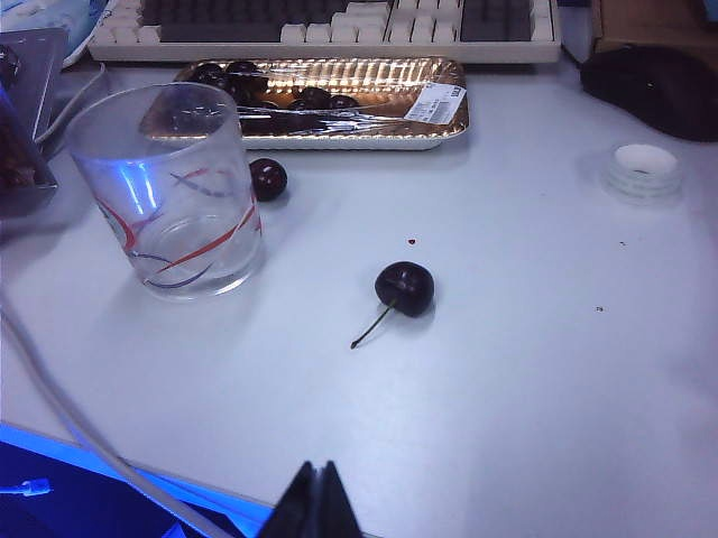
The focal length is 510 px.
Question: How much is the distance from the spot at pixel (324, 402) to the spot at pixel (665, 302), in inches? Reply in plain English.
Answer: Measured in 3D, the distance from the spot at pixel (324, 402) to the spot at pixel (665, 302) is 7.1 inches.

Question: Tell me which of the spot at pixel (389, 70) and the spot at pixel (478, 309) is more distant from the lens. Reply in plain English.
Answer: Looking at the spot at pixel (389, 70) and the spot at pixel (478, 309), the one further back is the spot at pixel (389, 70).

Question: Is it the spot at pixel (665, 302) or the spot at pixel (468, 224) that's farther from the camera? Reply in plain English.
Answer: Comparing the spot at pixel (665, 302) with the spot at pixel (468, 224), the object at greater depth is the spot at pixel (468, 224).

